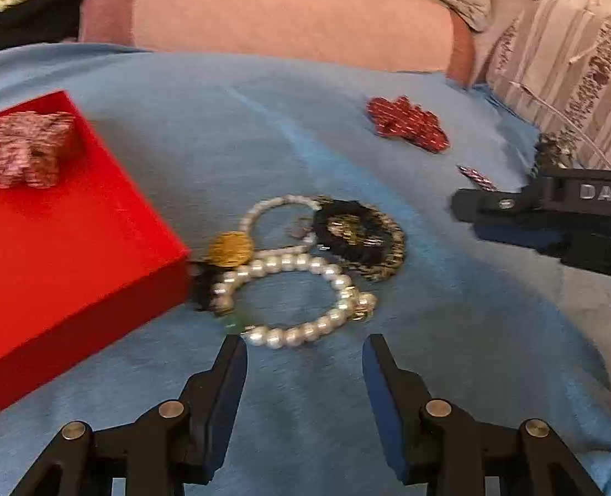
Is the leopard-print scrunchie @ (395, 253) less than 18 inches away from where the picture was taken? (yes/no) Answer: Yes.
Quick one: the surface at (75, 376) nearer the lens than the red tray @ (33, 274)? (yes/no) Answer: Yes.
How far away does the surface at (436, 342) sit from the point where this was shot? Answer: 7.3 inches.
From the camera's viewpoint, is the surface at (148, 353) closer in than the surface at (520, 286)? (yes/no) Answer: Yes.
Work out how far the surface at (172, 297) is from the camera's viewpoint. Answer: 6.1 inches.
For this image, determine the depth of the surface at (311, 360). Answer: 6.3 inches.
